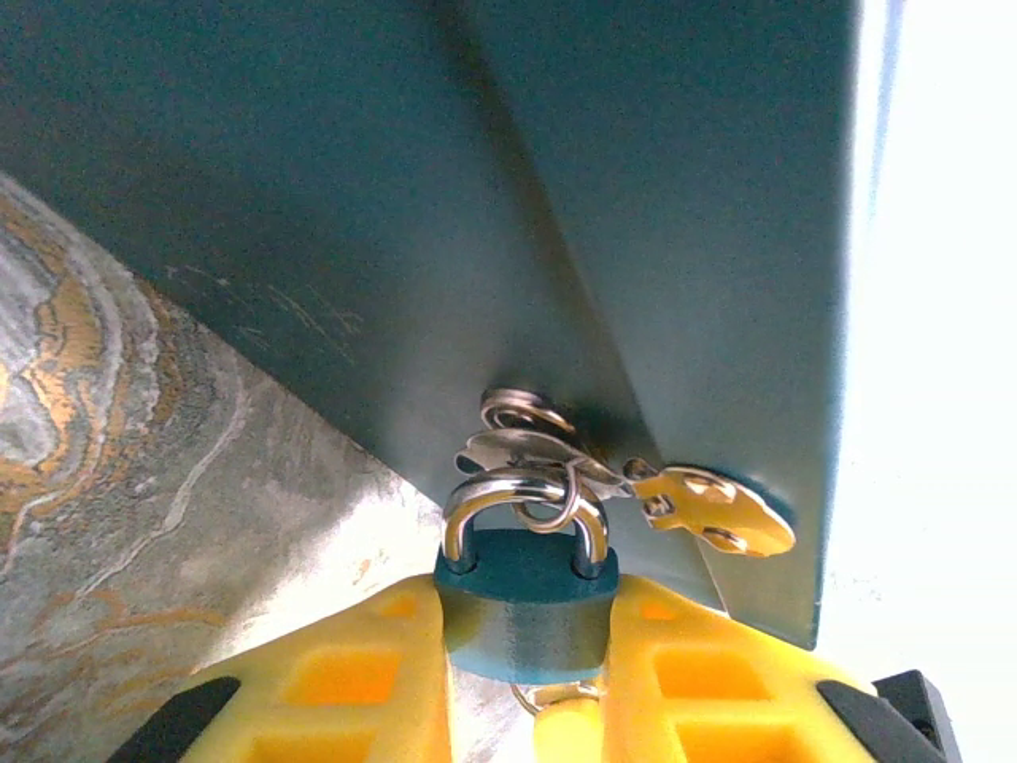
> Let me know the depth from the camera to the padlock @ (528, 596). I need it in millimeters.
I'd say 81 mm.
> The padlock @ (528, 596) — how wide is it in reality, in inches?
Just about 1.0 in.
